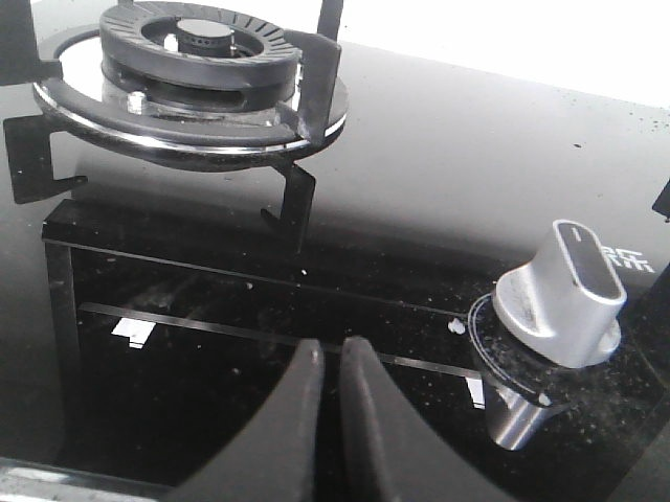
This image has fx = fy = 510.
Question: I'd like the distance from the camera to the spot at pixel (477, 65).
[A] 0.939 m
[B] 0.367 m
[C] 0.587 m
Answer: C

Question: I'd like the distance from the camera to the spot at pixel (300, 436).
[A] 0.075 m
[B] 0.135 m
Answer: A

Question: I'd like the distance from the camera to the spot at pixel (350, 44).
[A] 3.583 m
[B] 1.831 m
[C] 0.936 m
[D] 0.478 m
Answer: D

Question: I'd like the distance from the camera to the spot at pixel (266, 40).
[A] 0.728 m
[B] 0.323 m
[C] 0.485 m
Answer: B

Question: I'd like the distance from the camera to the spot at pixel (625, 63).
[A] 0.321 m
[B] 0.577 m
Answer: B

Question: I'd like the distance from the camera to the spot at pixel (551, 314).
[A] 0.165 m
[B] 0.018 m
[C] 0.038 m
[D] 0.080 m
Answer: A

